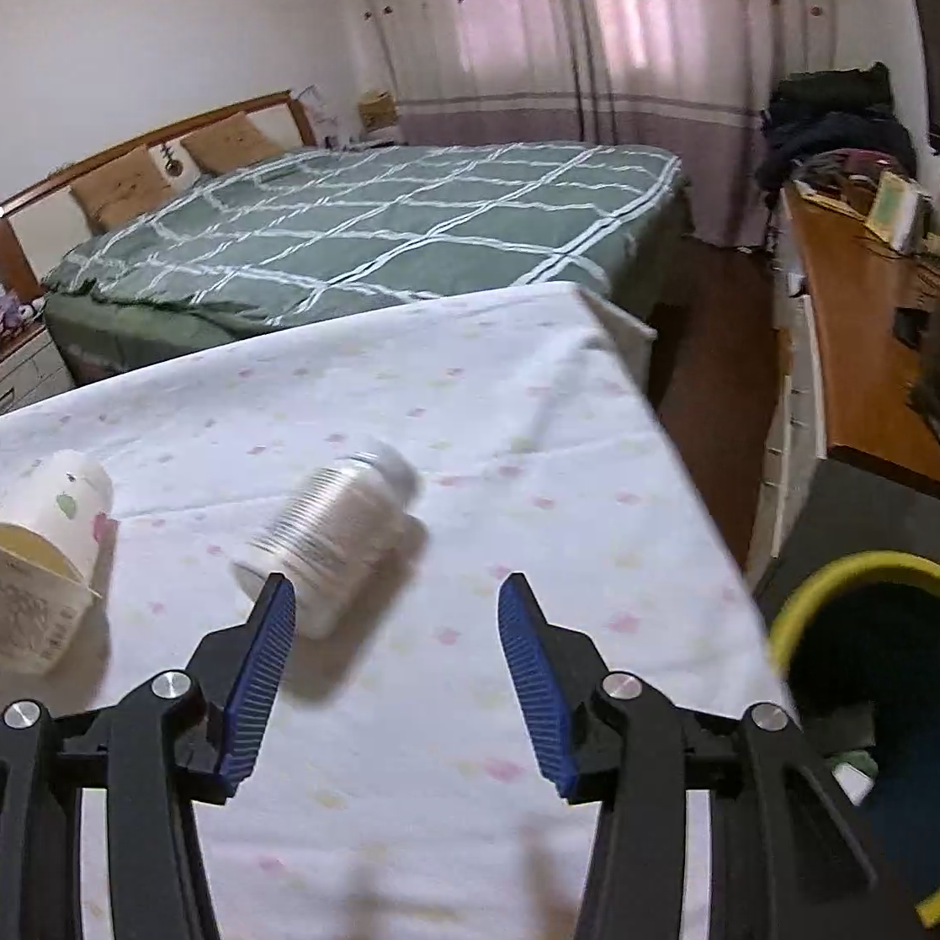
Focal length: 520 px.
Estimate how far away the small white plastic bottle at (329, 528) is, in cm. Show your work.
True size: about 4.5 cm
Opposite edges: (292, 498), (376, 567)
Apparent size = sqrt((376 - 292)^2 + (567 - 498)^2) = 109 px
Depth = focal length * true size / apparent size = 520 * 4.5 / 109 = 21.5 cm
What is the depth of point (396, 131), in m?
2.942
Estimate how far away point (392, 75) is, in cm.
267.7
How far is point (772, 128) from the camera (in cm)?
149.6
